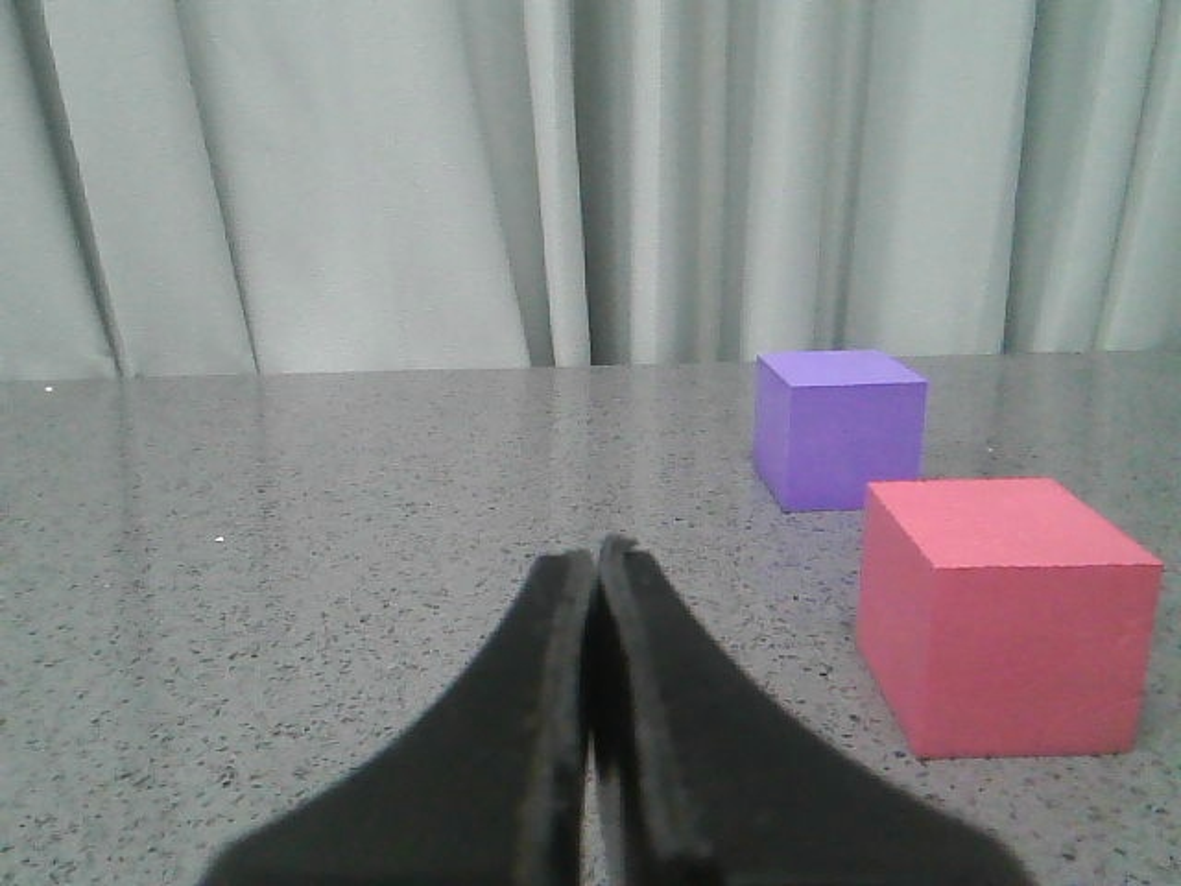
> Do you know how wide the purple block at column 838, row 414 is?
Best guess: 7.9 cm.
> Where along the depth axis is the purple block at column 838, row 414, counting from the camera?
39.7 cm from the camera.
